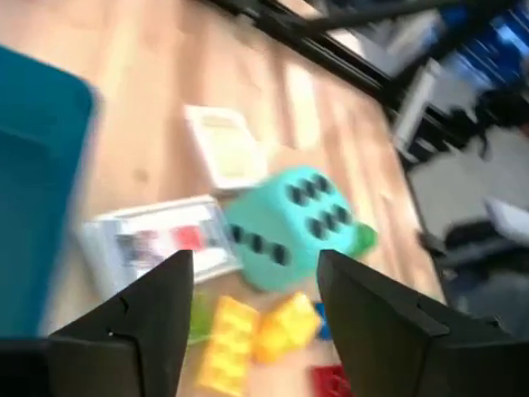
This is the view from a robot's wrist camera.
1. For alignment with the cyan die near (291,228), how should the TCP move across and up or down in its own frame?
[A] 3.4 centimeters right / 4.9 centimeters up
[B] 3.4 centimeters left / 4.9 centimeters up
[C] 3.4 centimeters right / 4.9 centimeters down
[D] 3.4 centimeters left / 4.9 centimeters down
C
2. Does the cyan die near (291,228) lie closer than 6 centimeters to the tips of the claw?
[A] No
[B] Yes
A
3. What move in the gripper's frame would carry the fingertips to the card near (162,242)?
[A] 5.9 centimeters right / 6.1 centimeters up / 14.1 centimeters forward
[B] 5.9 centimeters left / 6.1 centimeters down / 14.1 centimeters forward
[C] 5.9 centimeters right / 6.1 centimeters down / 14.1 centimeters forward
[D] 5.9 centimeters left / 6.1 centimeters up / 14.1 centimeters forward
B
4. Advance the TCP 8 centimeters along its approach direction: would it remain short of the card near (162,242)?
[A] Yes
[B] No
A
